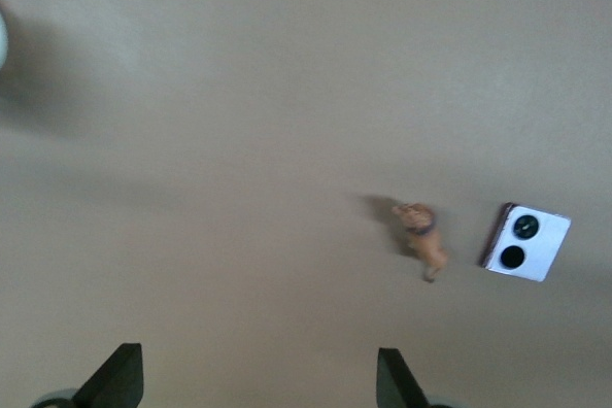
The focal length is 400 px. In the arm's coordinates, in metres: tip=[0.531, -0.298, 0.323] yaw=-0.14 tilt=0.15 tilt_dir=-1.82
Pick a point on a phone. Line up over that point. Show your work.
Phone: pixel (528, 235)
Where the gripper would land: (281, 208)
Gap right in the picture ≈ 0.297 m
Gap up in the picture ≈ -0.036 m
Picture right, in the arm's axes = (cos(yaw), sin(yaw)) = (cos(-0.14), sin(-0.14)) = (0.990, -0.140)
Picture up, in the arm's axes = (-sin(yaw), cos(yaw)) = (0.140, 0.990)
Move = gap right × picture right + gap up × picture up = 0.297 × (0.990, -0.140) + (-0.036) × (0.140, 0.990) = (0.289, -0.077) m
New position = tip + move = (0.531, -0.298) + (0.289, -0.077) = (0.820, -0.375) m
Length of the move = √(0.289² + (-0.077)²) = 0.299 m
Lined up to begin with (within 0.02 m)? 0.299 ≥ 0.02, so no
